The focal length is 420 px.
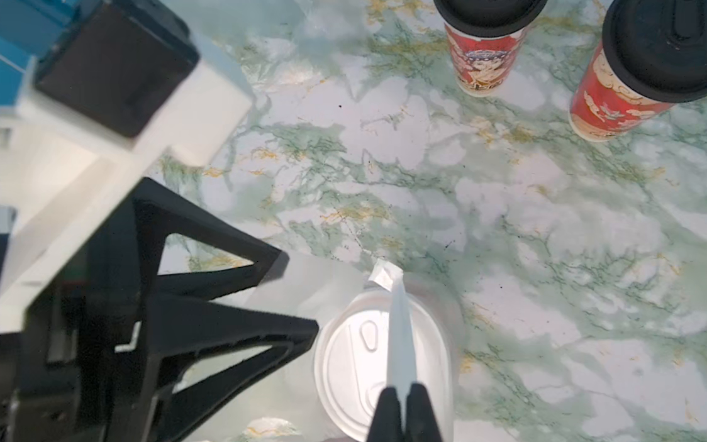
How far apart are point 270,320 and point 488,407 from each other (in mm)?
311

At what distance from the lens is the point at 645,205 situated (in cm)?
40.3

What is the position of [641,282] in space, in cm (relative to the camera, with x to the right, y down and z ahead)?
(28.2, 5.6, 39.9)

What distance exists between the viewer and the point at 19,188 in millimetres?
131

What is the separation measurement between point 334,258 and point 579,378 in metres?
0.26

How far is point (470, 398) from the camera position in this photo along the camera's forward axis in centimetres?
42.5

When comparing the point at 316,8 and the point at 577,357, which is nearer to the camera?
the point at 577,357

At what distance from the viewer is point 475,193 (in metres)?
0.44

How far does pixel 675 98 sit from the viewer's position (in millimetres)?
257

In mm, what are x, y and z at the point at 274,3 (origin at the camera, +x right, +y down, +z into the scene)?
(-96, -254, 508)

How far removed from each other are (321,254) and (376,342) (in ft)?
0.66

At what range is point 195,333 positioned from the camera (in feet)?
0.55

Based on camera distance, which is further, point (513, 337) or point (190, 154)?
point (513, 337)

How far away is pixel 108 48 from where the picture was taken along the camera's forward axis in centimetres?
10.7

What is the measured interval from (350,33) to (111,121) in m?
0.41

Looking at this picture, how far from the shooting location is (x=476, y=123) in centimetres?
44.4

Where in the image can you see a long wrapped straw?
(399, 331)

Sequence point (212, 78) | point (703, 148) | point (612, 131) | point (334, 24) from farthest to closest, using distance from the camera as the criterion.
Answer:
point (334, 24)
point (703, 148)
point (612, 131)
point (212, 78)
